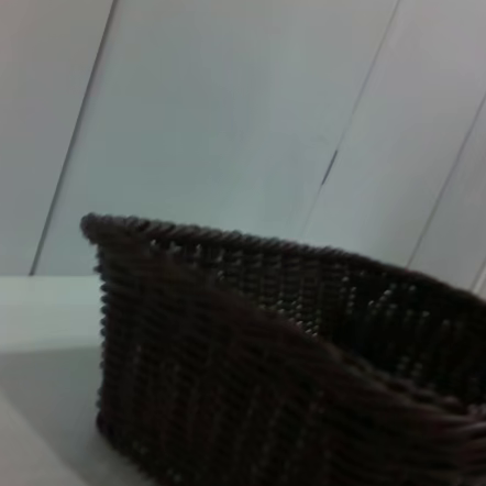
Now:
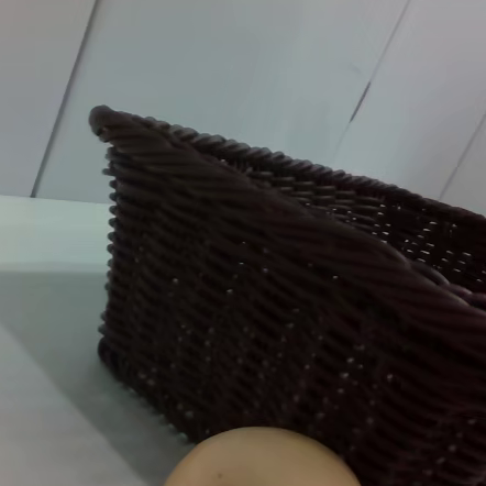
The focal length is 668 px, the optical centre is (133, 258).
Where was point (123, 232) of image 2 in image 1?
[113, 322]
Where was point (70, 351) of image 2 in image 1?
[72, 424]
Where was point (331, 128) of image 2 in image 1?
[302, 194]
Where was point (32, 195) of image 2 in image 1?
[31, 272]
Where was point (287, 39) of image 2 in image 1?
[255, 121]
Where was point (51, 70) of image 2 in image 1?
[44, 166]
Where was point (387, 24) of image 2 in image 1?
[346, 101]
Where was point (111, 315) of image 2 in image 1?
[106, 392]
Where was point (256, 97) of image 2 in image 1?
[230, 173]
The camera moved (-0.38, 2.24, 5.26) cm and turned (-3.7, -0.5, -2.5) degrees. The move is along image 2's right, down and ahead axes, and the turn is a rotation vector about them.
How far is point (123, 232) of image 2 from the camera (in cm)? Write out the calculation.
In image 1: (113, 322)
Lens distortion: small
Corrected for the turn = (113, 322) rotated by (3.7, 0.5, 2.5) degrees = (117, 278)
Parallax in y = 278 - 232 = 46 px
Pixels from centre = 278 - 258 = 20 px
Depth = (focal length * move down - pixels from centre * move ahead) / parallax = (668 * 2.24 - 20 * 5.26) / 46 = (1496.32 - 105.2) / 46 = 1391.12 / 46 = 30.2 cm
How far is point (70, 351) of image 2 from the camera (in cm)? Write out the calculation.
In image 1: (72, 424)
Lens distortion: small
Corrected for the turn = (72, 424) rotated by (3.7, 0.5, 2.5) degrees = (73, 376)
Parallax in y = 376 - 351 = 25 px
Pixels from centre = 376 - 258 = 118 px
Depth = (focal length * move down - pixels from centre * move ahead) / parallax = (668 * 2.24 - 118 * 5.26) / 25 = (1496.32 - 620.68) / 25 = 875.64 / 25 = 35.0 cm
